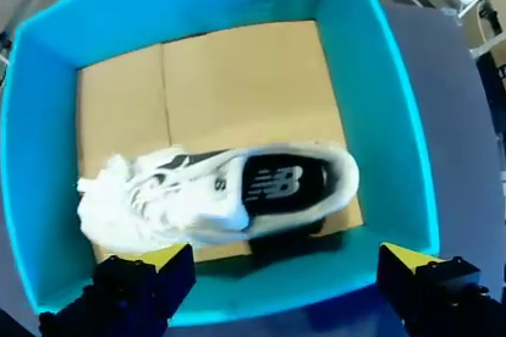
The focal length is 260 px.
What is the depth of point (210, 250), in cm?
27.7
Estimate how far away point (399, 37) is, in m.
0.351
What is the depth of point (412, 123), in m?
0.182
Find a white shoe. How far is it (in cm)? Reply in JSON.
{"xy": [234, 188], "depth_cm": 17.1}
